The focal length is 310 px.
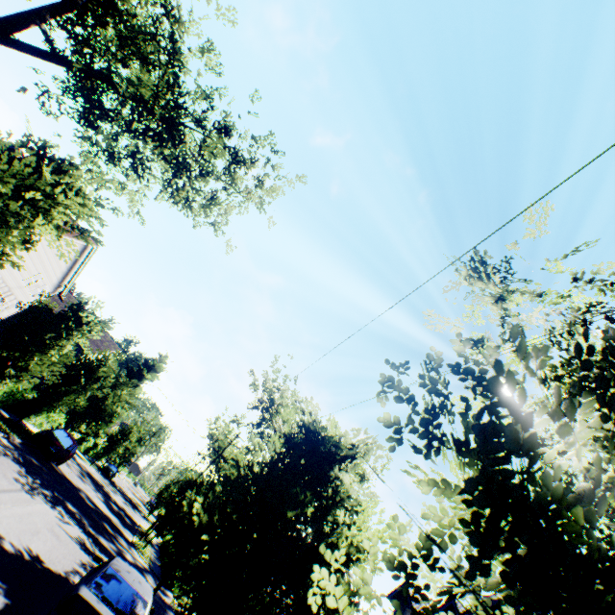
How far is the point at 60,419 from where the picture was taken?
2698cm

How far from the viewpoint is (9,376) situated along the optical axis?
1285 cm

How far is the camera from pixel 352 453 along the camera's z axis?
7.46 m

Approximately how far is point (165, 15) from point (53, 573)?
68.1 ft

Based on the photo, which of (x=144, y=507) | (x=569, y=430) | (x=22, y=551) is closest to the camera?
(x=569, y=430)

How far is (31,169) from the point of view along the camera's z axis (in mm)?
7109

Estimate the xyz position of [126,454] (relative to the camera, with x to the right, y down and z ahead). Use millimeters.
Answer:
(-26121, 21133, 44344)

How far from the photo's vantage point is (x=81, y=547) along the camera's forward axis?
12828mm

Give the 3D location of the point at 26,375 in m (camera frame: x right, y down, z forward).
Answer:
(-11.94, 2.88, 13.06)

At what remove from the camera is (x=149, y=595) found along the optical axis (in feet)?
24.3

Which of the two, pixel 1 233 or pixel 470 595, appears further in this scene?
pixel 1 233

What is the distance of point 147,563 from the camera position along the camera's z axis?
2161 cm

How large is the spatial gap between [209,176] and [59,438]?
777 inches

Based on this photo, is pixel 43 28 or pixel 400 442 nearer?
pixel 400 442

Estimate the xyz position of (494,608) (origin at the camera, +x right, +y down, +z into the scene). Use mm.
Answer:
(7921, 12767, 13031)

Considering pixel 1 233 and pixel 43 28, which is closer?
pixel 1 233

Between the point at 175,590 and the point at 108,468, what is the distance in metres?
30.3

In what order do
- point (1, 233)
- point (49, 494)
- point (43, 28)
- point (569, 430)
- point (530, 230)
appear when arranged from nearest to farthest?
point (569, 430) < point (530, 230) < point (1, 233) < point (43, 28) < point (49, 494)

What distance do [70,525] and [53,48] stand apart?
19.5 meters

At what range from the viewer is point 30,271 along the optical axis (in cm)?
2766

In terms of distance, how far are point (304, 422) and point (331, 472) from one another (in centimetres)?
130

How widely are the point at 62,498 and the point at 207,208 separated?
56.1ft

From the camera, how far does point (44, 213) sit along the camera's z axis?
840 centimetres
